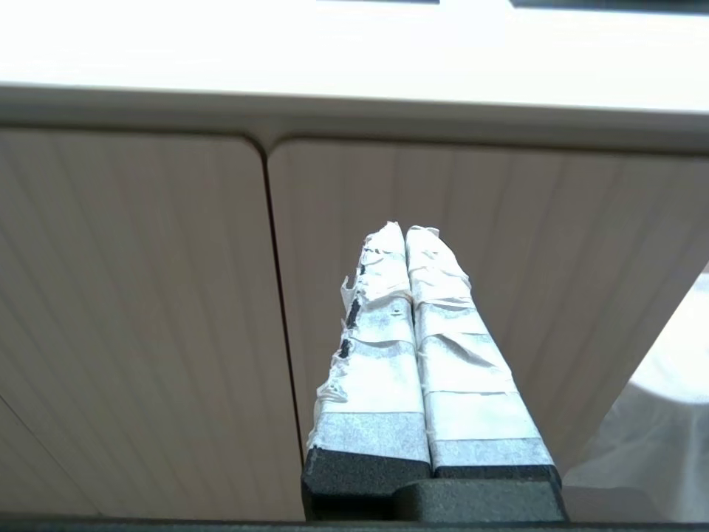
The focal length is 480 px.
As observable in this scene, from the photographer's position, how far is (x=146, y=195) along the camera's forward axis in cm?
42.2

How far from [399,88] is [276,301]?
0.25m

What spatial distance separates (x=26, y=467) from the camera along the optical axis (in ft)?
2.67

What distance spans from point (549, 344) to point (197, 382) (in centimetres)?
42.6

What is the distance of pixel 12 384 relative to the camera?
0.64 m

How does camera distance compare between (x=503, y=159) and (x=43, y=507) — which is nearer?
(x=503, y=159)

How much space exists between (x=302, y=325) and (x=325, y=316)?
0.03 metres

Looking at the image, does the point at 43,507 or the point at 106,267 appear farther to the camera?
the point at 43,507

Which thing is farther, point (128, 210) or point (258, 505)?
point (258, 505)

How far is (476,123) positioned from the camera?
0.37 m

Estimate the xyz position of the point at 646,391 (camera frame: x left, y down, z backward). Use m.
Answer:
(-0.414, 0.178, -0.668)

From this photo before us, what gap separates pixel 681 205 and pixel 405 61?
0.27 meters

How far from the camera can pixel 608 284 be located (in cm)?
46.8

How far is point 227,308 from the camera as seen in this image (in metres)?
0.51

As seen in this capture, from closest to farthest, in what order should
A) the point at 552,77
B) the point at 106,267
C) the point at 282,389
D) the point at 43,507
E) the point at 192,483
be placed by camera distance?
the point at 552,77, the point at 106,267, the point at 282,389, the point at 192,483, the point at 43,507

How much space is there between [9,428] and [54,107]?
0.58 metres

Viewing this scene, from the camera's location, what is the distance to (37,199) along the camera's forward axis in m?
0.43

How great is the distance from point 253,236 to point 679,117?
358mm

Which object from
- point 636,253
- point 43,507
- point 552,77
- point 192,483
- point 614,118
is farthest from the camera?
point 43,507

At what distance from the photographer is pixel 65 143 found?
395mm

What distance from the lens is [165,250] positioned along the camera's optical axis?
46.3 centimetres

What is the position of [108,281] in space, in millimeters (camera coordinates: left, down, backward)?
(252, 16, -496)

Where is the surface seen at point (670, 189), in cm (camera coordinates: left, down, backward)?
(-26.3, -6.3, -39.4)
